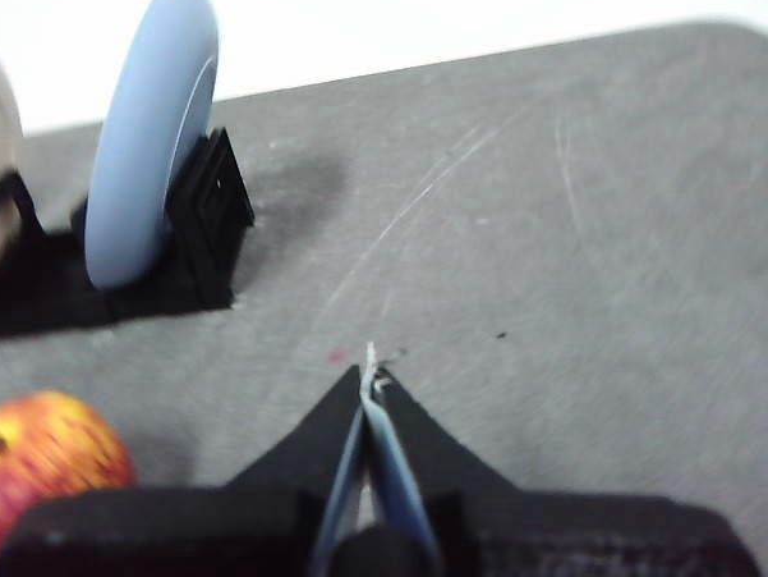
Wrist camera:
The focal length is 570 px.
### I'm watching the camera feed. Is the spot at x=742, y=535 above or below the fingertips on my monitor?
below

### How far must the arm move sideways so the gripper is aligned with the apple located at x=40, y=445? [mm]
125 millimeters to the left

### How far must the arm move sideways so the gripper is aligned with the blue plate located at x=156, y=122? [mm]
105 millimeters to the left

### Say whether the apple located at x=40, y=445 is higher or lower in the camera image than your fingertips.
lower

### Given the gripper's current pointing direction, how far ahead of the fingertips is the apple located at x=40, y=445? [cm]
6.6 centimeters

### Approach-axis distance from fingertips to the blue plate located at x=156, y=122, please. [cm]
17.8 centimeters

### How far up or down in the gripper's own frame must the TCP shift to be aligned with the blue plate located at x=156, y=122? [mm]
36 millimeters up

